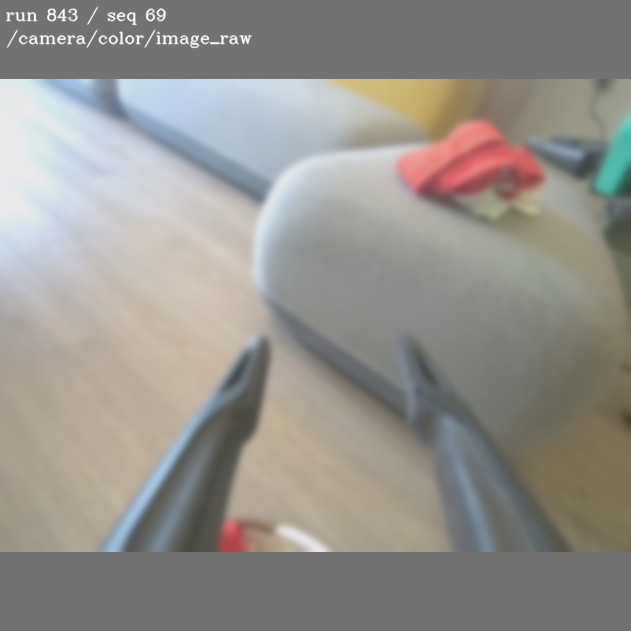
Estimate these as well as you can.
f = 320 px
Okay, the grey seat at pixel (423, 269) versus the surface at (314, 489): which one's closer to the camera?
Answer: The grey seat at pixel (423, 269)
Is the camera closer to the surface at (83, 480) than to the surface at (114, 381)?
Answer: Yes
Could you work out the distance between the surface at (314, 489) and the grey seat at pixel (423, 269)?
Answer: 0.354 m
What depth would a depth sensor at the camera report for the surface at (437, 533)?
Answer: 0.466 m
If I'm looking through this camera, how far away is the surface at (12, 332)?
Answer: 0.565 m
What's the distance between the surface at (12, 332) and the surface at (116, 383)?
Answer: 0.206 m
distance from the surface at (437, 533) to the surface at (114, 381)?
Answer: 0.550 m
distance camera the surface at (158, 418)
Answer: 0.511 m
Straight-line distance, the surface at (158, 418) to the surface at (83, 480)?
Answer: 0.111 m
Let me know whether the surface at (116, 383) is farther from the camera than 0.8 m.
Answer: No
